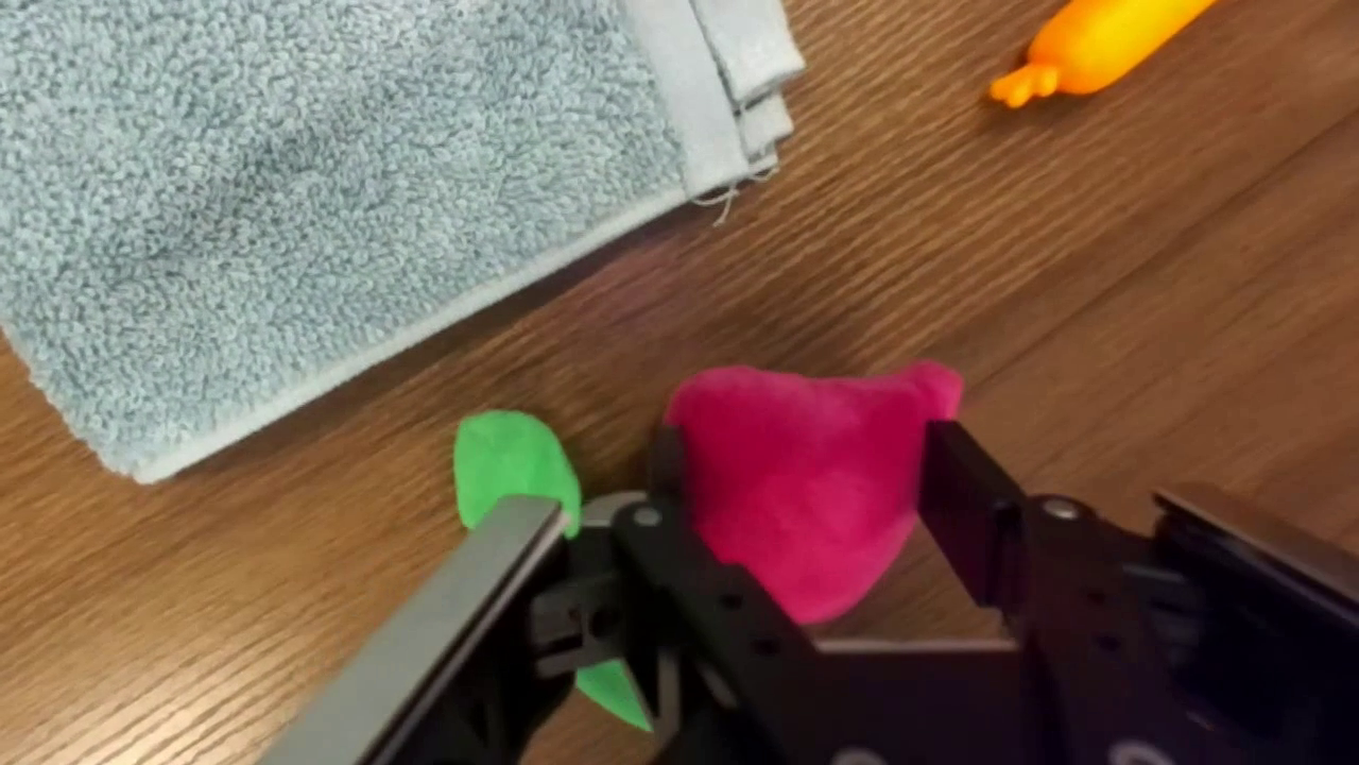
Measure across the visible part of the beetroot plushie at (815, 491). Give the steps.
Physical span ≈ 5.0 cm
Opposite edges: (813, 378), (819, 621)
Span in pixels = √((819 − 813)² + (621 − 378)²) = 243 px
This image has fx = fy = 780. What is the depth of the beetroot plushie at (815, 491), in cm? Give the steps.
Depth = focal length × physical span ÷ span in pixels = 780 × 5.0 ÷ 243 = 16.0 cm
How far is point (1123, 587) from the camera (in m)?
0.101
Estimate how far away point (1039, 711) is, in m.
0.088
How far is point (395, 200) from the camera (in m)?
0.158
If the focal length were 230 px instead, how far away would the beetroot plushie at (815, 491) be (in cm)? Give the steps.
Depth = focal length × physical span ÷ span in pixels = 230 × 5.0 ÷ 243 = 4.7 cm
